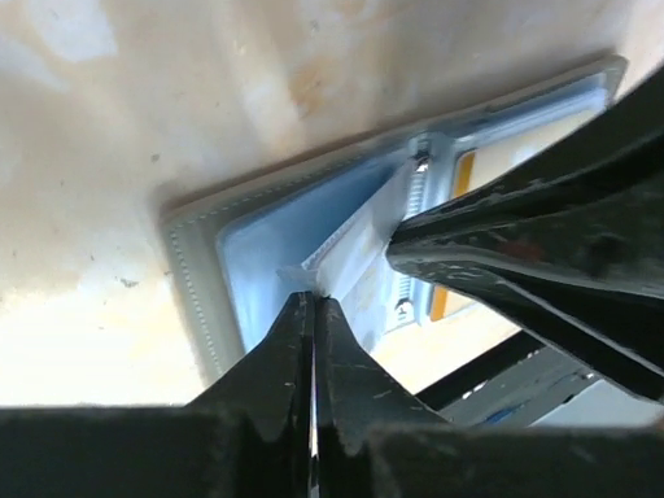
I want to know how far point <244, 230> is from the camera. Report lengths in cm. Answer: 15.6 centimeters
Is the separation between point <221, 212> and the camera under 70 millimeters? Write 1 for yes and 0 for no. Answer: 0
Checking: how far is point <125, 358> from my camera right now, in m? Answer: 0.173 meters
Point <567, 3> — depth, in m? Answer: 0.162 meters
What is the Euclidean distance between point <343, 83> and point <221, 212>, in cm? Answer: 4.7 centimeters
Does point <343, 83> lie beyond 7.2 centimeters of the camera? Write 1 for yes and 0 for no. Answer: 1
